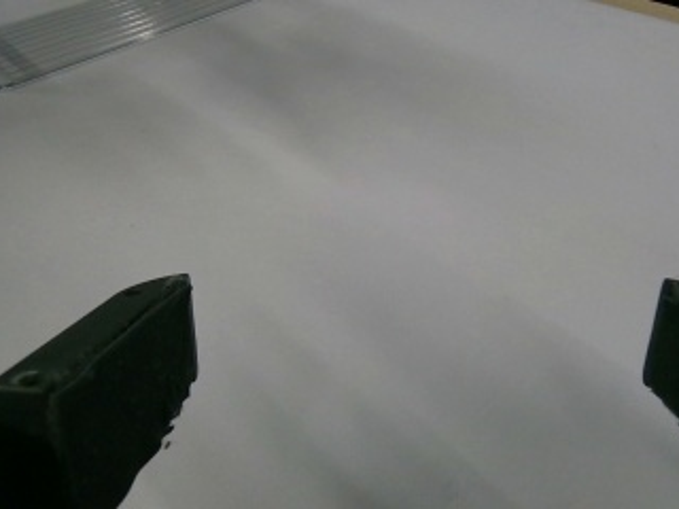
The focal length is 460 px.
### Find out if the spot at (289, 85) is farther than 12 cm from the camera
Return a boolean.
true

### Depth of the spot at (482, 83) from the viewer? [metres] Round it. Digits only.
0.27

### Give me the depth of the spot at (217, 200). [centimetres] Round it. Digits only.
22

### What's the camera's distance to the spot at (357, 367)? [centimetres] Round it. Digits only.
16

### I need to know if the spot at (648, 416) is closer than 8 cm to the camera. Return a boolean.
false

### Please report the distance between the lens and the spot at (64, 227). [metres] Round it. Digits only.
0.21

